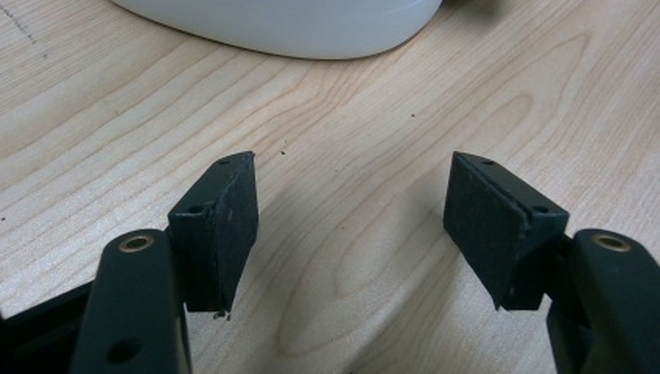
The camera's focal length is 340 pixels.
Range to the point at (438, 307)?
A. 52 millimetres
B. 97 millimetres
C. 28 millimetres
D. 179 millimetres
B. 97 millimetres
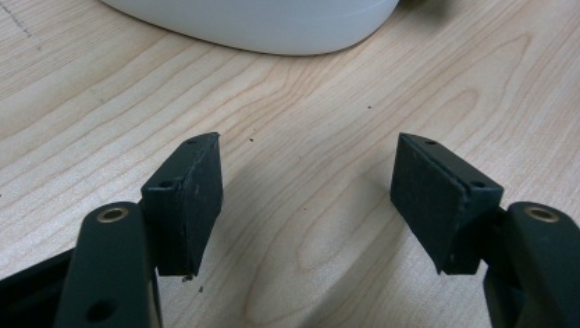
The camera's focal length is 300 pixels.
Range to the point at (391, 228)?
A. 103 millimetres
B. 54 millimetres
A. 103 millimetres
